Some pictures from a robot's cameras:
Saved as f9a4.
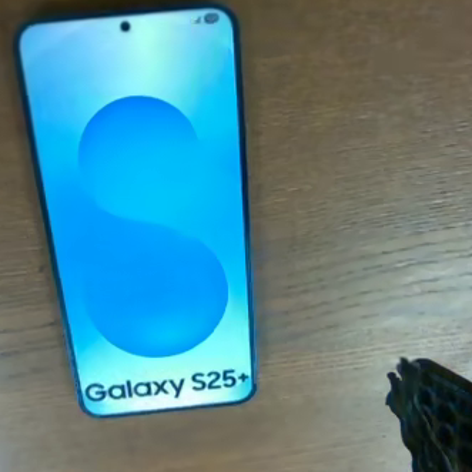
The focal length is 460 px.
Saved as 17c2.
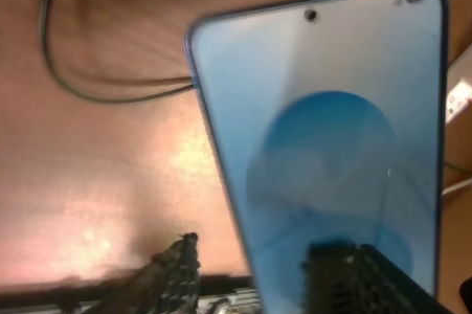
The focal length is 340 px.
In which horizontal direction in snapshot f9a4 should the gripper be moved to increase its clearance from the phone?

right

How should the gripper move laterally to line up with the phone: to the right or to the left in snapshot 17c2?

right

